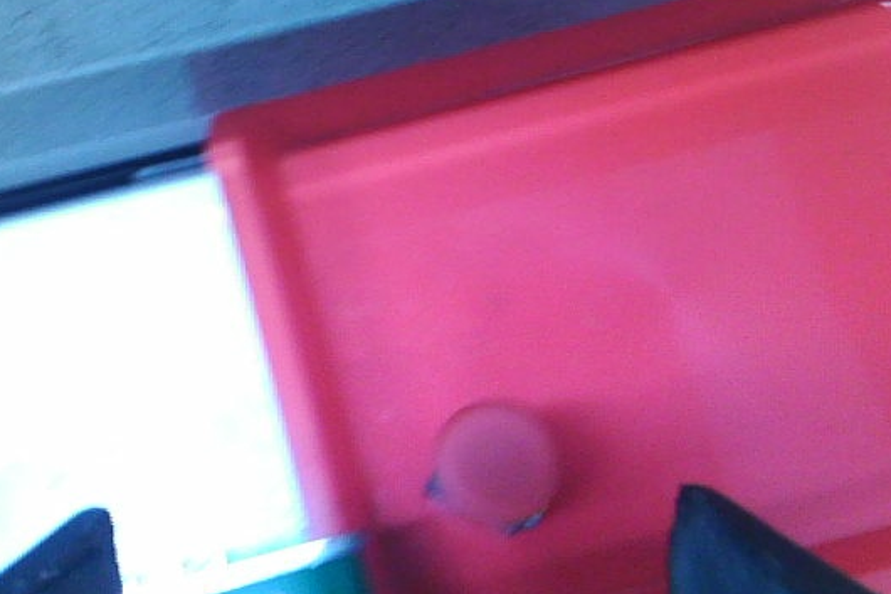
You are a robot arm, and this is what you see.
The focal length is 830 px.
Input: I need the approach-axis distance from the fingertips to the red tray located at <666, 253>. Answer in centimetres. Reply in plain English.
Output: In the pointing direction, the distance still to close between the jaws and the red tray located at <666, 253> is 24.1 centimetres.
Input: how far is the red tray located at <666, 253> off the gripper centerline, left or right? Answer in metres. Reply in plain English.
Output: In the left-right direction, the red tray located at <666, 253> is displaced from the claw by 0.112 metres right.
